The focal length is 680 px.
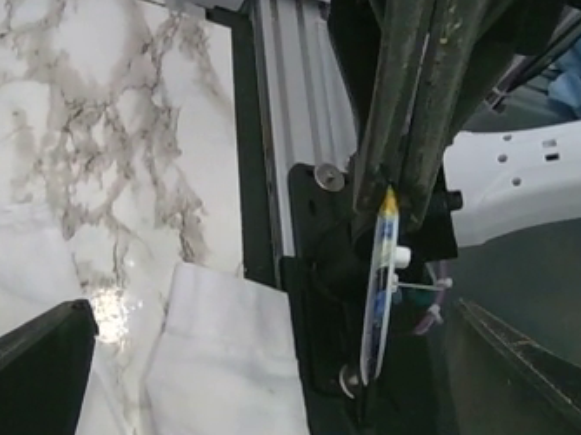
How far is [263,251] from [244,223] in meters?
0.03

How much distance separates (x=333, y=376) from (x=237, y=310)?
0.09 meters

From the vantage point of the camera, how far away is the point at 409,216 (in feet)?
0.43

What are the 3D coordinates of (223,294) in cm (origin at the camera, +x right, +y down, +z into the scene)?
(-4.8, 5.6, 49.0)

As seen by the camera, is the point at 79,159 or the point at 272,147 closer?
the point at 79,159

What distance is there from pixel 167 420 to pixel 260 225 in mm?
178

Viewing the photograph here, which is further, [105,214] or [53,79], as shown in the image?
[53,79]

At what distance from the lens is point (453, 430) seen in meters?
0.53

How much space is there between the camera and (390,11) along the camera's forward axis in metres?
0.13

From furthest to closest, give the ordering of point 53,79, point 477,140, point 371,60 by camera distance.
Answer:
point 53,79
point 477,140
point 371,60

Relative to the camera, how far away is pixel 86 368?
0.15 meters

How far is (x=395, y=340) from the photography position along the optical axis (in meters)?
0.55

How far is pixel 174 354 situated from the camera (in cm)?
44.9

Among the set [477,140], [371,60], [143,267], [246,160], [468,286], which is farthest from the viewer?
[468,286]

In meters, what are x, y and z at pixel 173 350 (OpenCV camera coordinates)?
(-0.078, 0.088, 0.450)

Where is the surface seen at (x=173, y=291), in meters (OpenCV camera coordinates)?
(-0.082, 0.052, 0.474)

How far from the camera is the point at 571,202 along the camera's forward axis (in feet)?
1.39

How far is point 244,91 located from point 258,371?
0.849ft

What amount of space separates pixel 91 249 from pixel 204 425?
140 millimetres

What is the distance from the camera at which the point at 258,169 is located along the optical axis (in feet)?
1.88

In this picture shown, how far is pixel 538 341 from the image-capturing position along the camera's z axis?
63.0 centimetres

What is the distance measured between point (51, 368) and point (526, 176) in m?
0.36

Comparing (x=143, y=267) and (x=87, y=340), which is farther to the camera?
(x=143, y=267)
